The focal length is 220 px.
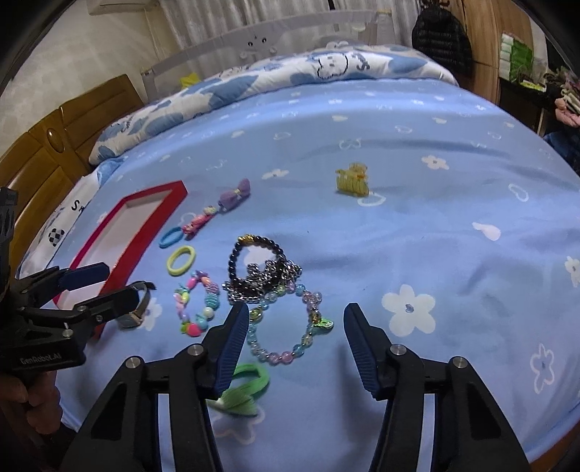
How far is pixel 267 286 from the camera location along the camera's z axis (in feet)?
0.624

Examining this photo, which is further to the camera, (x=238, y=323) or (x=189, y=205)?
(x=189, y=205)

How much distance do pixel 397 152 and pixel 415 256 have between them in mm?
209

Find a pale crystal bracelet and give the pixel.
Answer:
(290, 326)

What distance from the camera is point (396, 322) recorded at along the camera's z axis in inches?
5.43

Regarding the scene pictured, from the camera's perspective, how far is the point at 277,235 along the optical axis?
0.748 feet

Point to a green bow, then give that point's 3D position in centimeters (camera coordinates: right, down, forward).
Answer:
[243,390], at (-3.2, 9.0, 12.0)

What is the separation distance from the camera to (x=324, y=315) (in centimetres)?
15.8

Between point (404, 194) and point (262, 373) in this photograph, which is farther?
point (404, 194)

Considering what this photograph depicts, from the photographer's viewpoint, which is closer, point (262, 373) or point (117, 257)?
point (262, 373)

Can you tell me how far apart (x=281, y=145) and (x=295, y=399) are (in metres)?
0.388

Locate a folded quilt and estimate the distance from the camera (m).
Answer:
[290,76], 0.742 m

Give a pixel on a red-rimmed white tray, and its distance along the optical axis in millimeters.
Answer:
(127,250), 235 millimeters

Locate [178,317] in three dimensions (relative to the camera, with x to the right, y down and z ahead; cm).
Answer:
(-11.0, 6.5, 18.4)

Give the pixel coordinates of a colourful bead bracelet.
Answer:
[198, 304]

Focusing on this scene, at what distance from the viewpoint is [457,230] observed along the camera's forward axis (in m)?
0.179

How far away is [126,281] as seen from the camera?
0.758 feet

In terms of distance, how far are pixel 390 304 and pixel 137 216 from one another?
44.1 cm

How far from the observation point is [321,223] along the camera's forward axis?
9.00 inches

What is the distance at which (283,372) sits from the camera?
0.136 m

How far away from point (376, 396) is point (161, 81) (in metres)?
2.046

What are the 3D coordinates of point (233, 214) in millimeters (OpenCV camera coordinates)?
(-77, -44, 275)

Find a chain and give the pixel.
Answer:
(260, 268)
